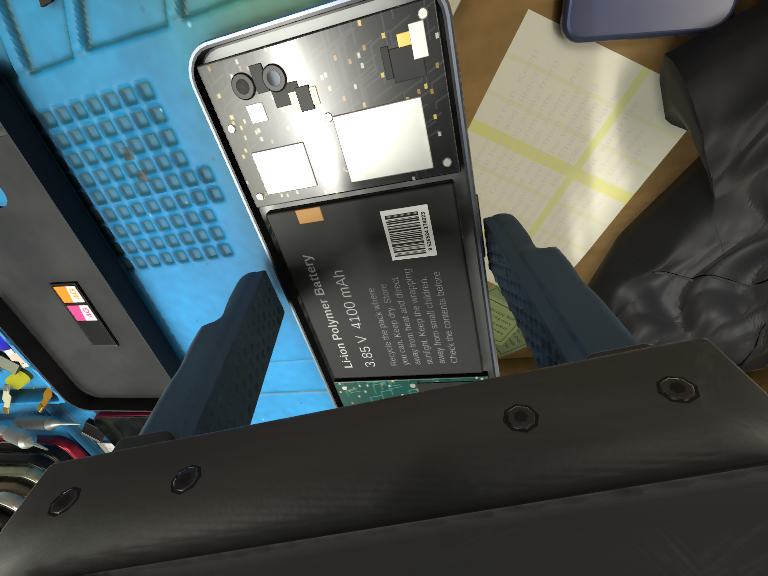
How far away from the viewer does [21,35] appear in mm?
129

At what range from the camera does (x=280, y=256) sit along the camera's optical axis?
0.507ft

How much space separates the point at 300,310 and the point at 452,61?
0.340 feet

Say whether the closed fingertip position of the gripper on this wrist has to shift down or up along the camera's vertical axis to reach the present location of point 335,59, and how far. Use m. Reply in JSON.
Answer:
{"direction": "up", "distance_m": 0.053}

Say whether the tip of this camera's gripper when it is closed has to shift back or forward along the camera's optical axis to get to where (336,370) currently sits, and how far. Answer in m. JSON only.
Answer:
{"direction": "forward", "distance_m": 0.026}

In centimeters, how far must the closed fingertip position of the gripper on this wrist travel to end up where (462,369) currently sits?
5.3

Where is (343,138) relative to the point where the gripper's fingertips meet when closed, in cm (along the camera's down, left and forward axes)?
(-3.6, 1.0, -3.1)

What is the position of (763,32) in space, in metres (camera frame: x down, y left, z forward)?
(-0.109, -0.162, 0.177)

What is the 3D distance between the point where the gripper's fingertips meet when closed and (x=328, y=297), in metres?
0.022

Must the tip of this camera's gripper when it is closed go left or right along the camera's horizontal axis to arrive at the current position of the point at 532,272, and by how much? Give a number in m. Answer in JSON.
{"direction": "right", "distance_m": 0.041}

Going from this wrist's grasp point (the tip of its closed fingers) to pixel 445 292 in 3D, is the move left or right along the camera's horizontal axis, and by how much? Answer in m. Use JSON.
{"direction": "right", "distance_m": 0.024}

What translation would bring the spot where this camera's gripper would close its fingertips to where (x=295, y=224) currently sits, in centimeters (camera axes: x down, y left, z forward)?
(-1.4, 2.8, -1.2)

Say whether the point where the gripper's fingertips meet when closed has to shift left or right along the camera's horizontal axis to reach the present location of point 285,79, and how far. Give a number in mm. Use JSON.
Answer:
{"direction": "left", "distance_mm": 25}

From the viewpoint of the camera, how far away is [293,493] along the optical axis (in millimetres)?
57

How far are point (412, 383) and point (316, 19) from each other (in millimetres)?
132

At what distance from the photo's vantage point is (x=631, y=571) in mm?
40

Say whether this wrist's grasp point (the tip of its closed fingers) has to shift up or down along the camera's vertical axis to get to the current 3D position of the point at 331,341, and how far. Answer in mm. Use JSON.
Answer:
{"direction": "down", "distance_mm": 29}

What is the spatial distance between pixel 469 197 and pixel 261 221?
0.072 metres

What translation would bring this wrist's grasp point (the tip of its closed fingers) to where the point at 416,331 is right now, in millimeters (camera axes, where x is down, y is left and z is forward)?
(24, -15, 5)

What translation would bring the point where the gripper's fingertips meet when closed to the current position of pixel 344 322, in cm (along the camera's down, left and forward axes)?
(2.1, 1.3, 0.9)
